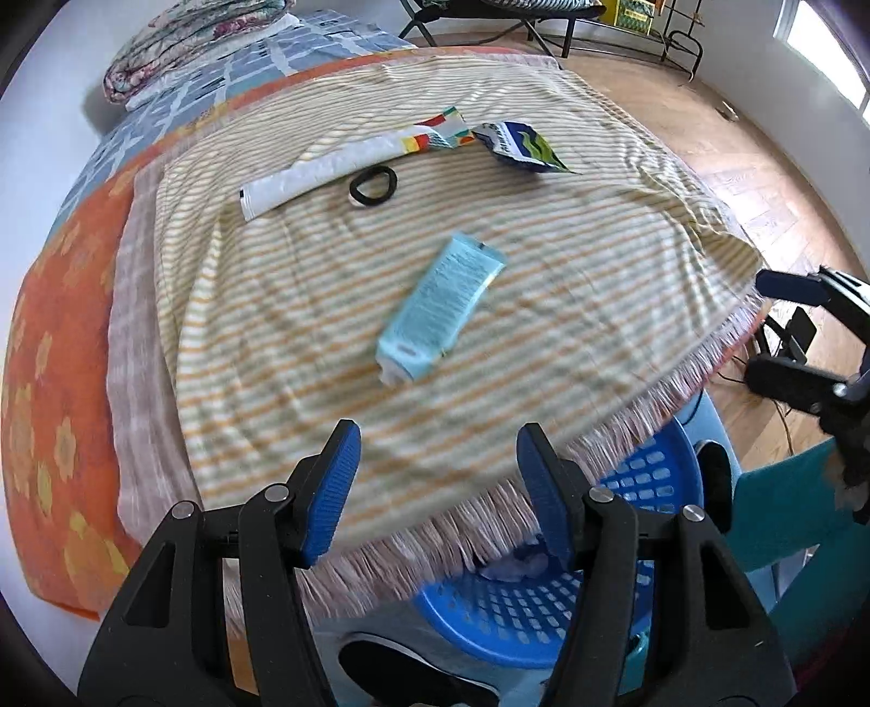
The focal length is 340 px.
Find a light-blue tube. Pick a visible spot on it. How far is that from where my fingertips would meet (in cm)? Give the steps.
Where the fingertips would meet: pixel (435, 430), depth ≈ 13.1 cm
Light-blue tube: pixel (441, 310), depth ≈ 18.5 cm
Ahead = object depth - fingertip depth = 18.5 - 13.1 = 5.4 cm
Right of the fingertips ≈ 0.3 cm
Down from the fingertips ≈ -5.3 cm
Total distance = √(ahead² + right² + down²) = √(5.4² + 0.3² + (-5.3)²) = 7.6 cm
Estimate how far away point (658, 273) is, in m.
0.217
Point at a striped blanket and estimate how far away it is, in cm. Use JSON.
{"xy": [544, 261], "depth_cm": 21.1}
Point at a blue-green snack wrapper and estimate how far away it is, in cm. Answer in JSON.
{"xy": [522, 147], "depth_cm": 24.1}
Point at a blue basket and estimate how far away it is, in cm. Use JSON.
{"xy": [550, 609], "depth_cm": 24.8}
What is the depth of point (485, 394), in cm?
17.9
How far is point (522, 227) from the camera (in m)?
0.221
